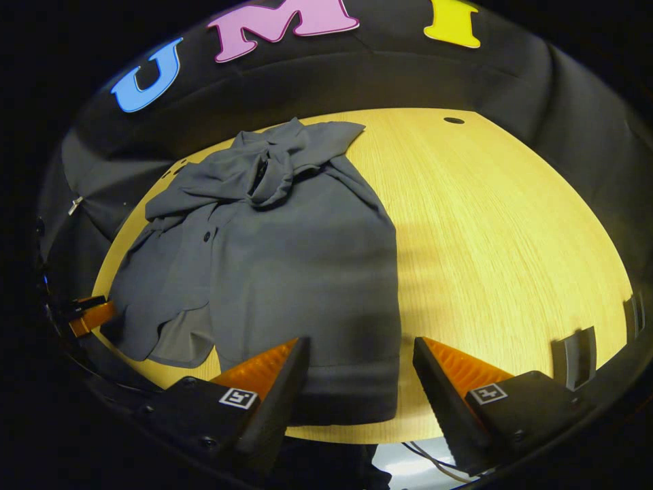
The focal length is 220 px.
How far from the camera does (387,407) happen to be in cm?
11.3

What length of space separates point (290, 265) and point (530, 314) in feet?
0.801

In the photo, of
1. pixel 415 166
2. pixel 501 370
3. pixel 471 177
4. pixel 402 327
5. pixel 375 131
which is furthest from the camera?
pixel 375 131

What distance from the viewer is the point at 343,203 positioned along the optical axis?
0.860 ft

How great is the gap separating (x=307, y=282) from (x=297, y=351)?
0.083 meters

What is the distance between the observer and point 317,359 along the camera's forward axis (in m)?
0.150

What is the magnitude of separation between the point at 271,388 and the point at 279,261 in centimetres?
15.5

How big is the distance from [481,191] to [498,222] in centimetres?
6.4

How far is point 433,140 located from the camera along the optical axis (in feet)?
1.130

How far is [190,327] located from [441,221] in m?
0.313

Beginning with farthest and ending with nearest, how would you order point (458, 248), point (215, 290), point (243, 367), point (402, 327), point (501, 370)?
point (215, 290) > point (458, 248) > point (402, 327) > point (243, 367) > point (501, 370)

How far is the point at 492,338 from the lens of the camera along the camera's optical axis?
12.5 cm

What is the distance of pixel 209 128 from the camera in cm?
55.9

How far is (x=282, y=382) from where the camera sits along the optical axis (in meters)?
0.088

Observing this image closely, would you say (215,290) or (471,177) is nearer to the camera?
(215,290)

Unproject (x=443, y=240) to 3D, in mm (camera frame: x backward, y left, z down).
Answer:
(-200, -119, -6)

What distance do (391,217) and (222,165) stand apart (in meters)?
0.284

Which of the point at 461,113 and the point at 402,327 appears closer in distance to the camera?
the point at 402,327

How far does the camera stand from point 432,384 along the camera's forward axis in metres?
0.082

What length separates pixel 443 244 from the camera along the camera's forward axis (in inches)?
7.75

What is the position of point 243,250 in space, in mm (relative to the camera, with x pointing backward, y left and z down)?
(-247, 99, 6)

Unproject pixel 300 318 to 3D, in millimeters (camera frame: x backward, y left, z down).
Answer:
(-177, 23, 71)

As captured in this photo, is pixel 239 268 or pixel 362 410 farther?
pixel 239 268
